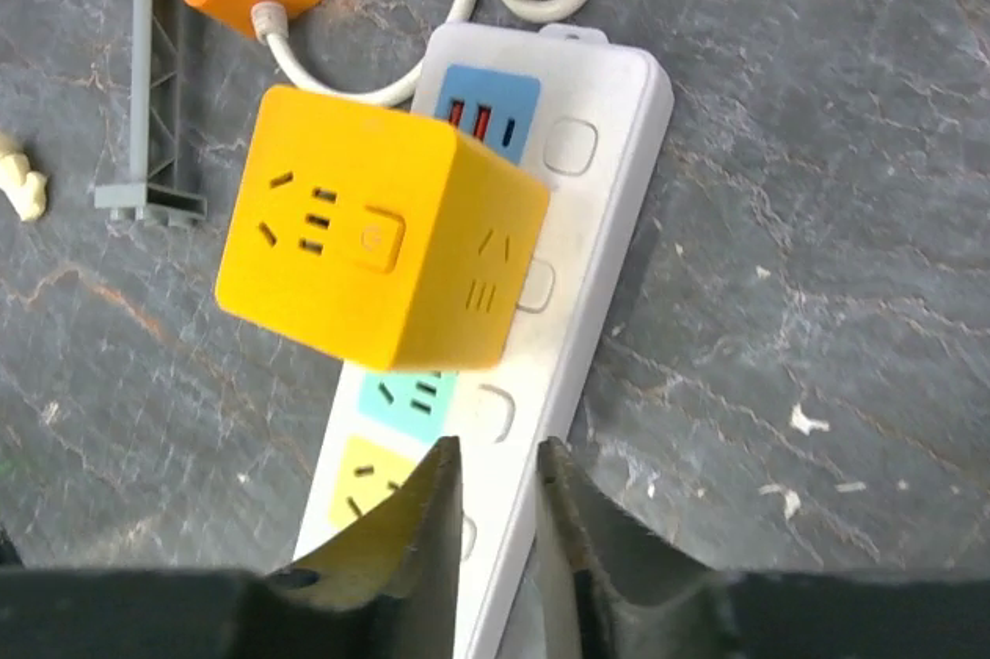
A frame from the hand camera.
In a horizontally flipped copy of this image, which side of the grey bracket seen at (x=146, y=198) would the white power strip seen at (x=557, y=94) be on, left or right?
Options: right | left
left
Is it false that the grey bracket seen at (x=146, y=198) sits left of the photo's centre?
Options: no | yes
no
